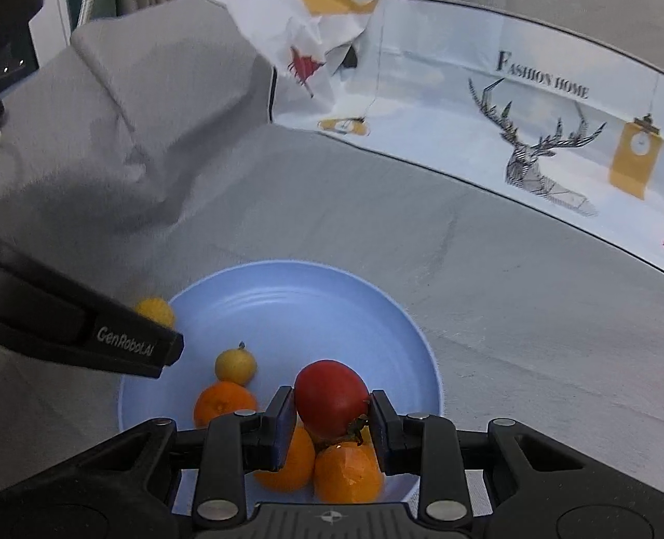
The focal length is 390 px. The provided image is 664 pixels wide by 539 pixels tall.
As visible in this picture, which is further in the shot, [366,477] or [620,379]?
[620,379]

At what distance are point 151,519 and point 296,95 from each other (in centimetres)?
48.2

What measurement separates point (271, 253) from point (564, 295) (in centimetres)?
25.9

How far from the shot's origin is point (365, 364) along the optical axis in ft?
0.801

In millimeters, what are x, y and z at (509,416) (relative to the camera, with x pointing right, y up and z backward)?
(120, -97, -228)

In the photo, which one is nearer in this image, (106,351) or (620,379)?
(106,351)

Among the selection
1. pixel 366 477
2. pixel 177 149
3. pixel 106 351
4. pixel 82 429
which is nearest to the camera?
pixel 106 351

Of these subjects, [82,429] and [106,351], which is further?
[82,429]

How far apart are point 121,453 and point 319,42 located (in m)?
0.502

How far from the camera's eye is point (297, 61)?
440mm

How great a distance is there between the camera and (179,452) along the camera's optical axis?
8.2 cm

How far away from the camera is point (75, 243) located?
0.257m

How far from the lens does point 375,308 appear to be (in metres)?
0.262

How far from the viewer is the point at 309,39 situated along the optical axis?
17.04 inches

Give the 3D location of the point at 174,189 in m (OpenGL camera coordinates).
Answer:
(-0.142, 0.075, -0.329)

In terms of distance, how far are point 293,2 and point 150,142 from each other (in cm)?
28.0

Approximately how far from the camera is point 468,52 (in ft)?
1.431

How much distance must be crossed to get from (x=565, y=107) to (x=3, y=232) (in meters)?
0.597

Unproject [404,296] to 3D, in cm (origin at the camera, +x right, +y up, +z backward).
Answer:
(5.6, -2.1, -29.8)

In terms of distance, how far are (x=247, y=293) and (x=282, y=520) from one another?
0.751 feet

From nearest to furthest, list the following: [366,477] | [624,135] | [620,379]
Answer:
[366,477] < [620,379] < [624,135]

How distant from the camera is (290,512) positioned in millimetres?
54

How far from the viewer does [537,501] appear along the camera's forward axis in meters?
0.051
